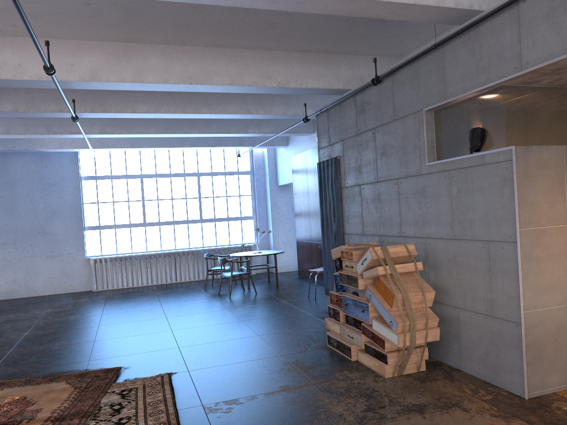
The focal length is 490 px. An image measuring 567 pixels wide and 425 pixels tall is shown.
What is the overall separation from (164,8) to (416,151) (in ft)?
10.3

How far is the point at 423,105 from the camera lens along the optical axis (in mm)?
5275

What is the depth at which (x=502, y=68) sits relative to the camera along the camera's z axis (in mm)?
4162

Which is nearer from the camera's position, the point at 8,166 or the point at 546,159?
the point at 546,159

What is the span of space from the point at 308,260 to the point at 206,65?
6.43 metres

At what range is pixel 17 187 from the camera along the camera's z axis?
12.2 meters

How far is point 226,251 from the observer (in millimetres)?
13790

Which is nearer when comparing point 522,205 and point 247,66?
point 522,205

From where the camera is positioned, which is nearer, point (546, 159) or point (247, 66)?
point (546, 159)

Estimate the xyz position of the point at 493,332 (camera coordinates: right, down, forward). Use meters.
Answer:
(1.73, 1.00, 4.48)

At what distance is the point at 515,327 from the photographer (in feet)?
13.8

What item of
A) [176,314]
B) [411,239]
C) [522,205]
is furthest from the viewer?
[176,314]

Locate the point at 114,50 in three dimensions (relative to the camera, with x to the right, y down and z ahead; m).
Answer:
(-2.37, -2.15, 6.12)

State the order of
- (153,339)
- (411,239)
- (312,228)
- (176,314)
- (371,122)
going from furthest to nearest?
(312,228) → (176,314) → (153,339) → (371,122) → (411,239)

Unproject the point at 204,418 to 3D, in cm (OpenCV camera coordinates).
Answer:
(-85, 166, 418)

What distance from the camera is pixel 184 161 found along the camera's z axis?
13732mm

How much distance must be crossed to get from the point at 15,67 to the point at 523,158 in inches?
222

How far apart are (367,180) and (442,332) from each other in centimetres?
231

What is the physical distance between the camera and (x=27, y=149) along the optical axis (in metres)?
10.9

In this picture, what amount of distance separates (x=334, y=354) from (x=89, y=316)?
5.55 meters

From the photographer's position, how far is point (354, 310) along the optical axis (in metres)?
5.51

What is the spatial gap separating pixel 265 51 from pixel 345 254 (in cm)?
317

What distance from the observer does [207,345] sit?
6.58 m
